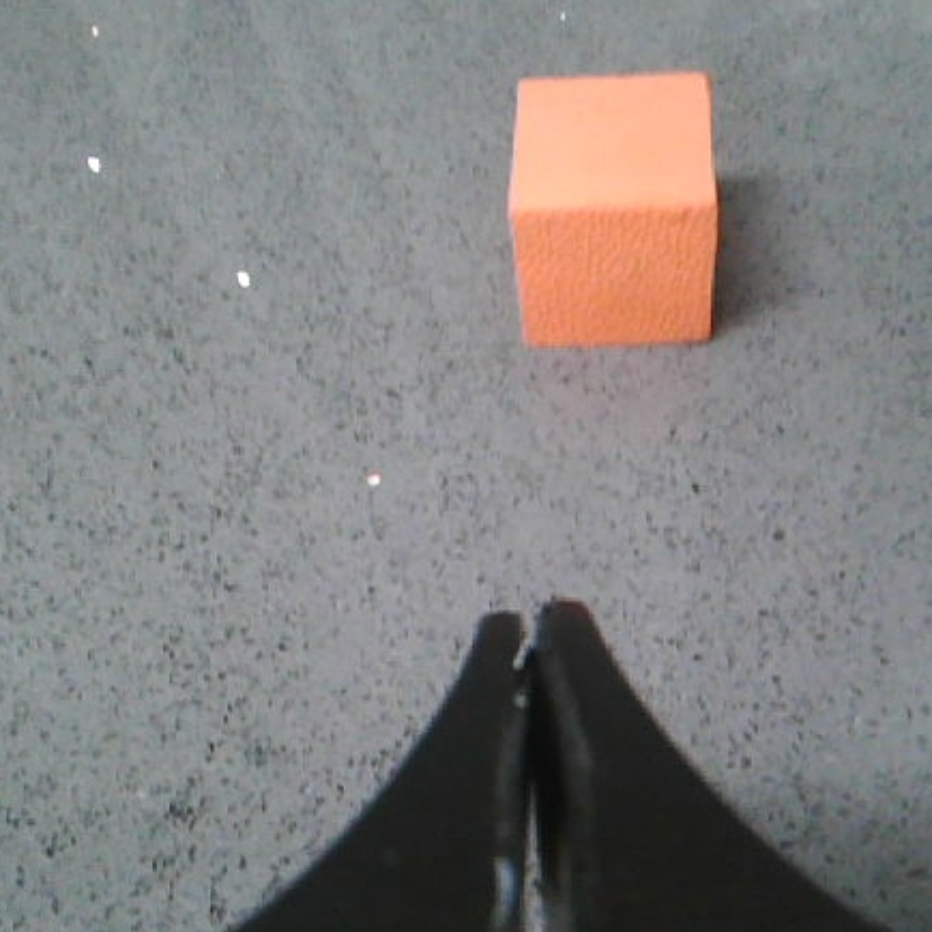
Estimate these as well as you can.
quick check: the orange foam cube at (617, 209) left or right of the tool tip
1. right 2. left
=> 1
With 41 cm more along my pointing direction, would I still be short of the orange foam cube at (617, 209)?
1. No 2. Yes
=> 1
